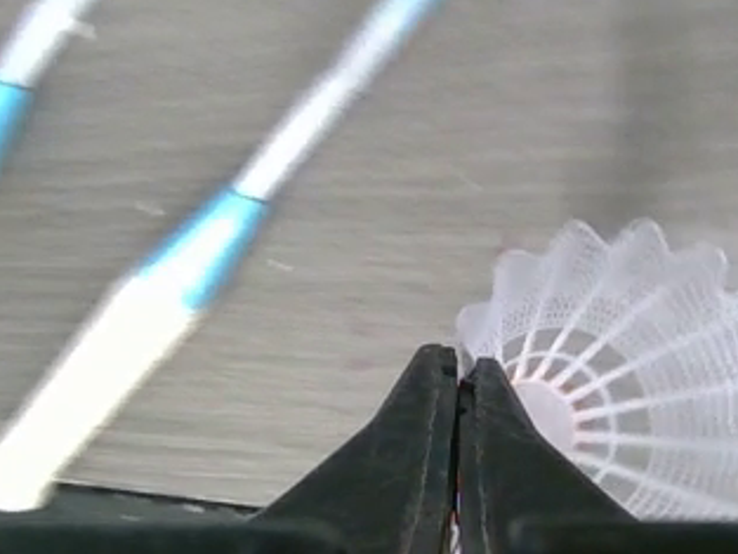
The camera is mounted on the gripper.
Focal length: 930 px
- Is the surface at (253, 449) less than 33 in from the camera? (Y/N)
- Y.
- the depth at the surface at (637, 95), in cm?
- 23.1 cm.
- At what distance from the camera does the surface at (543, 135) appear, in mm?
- 248 mm.
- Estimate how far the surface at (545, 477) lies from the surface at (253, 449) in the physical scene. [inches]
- 11.0 in.
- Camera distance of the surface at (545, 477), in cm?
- 9.1 cm.
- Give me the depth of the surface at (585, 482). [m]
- 0.090 m.
